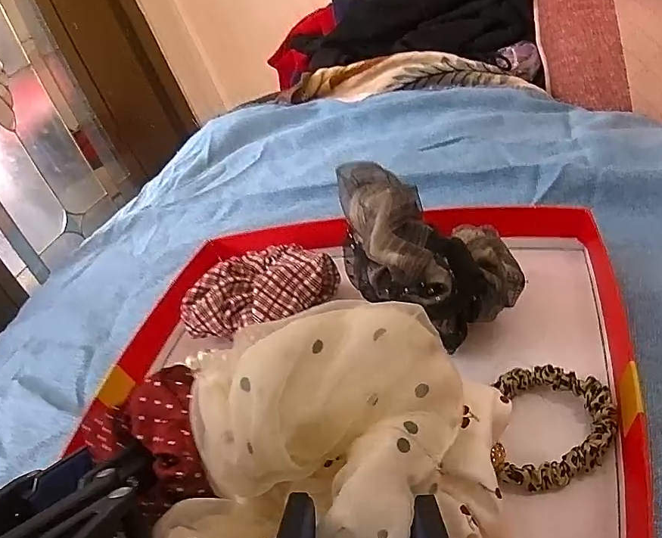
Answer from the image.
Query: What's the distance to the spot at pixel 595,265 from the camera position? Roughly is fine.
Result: 22 cm
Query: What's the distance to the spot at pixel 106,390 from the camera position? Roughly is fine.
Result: 24 cm
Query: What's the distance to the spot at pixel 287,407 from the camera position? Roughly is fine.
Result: 12 cm
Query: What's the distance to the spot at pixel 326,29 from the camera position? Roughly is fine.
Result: 77 cm
